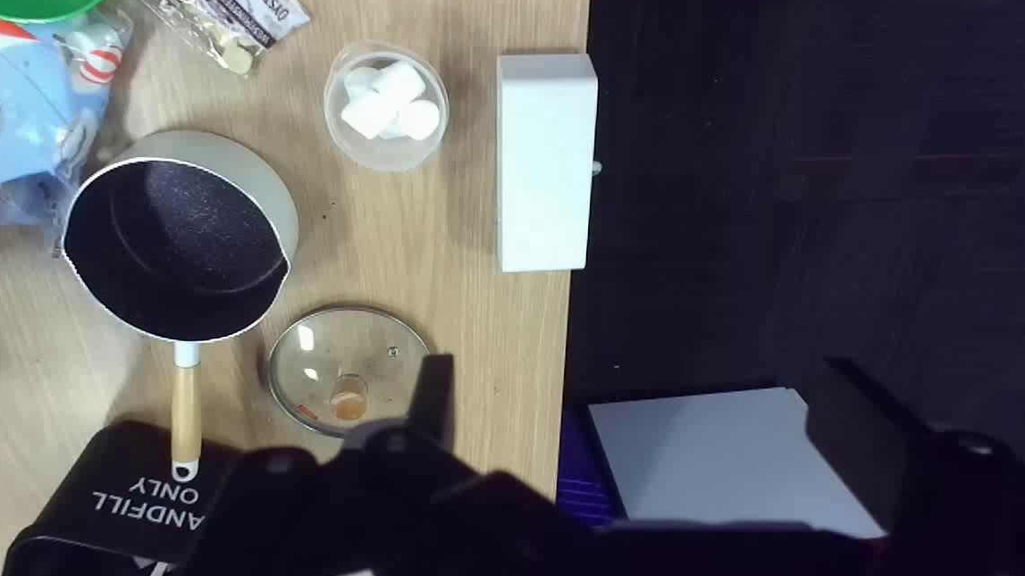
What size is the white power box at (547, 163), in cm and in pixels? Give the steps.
Real size ≈ 18.2 cm
Edges: (547, 54), (547, 270)
Size in pixels = 270 - 54 = 216 px
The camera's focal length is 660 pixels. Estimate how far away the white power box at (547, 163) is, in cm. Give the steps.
Depth = focal length * real size / size in pixels = 660 * 18.2 / 216 = 55.6 cm
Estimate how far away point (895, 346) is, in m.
1.90
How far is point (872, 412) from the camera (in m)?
0.13
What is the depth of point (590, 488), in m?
1.52
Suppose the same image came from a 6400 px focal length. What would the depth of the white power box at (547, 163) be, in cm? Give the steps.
Depth = focal length * real size / size in pixels = 6400 * 18.2 / 216 = 539.3 cm
